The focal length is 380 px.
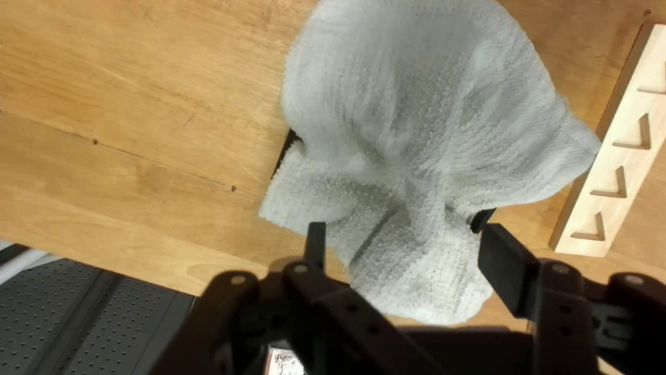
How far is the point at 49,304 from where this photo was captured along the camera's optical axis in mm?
927

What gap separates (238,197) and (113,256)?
160 mm

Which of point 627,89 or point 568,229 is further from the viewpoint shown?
point 568,229

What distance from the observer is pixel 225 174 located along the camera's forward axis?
370mm

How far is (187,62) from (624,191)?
414 mm

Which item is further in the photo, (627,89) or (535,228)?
(535,228)

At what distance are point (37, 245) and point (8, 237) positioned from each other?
3.0 cm

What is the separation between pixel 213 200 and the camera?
38.3 centimetres

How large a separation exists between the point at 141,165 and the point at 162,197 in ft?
0.120

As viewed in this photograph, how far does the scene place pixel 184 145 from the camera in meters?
0.358

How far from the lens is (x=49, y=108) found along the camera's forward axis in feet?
1.129

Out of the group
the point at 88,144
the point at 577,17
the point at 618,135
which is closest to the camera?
the point at 577,17

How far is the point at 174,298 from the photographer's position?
1153 millimetres

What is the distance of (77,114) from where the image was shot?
34.7 centimetres

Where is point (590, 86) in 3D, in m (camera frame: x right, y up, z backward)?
(0.219, 0.089, -0.328)

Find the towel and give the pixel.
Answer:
[416,129]

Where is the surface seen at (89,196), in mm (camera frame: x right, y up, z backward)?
(-245, -7, -383)

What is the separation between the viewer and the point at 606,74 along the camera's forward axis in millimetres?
324
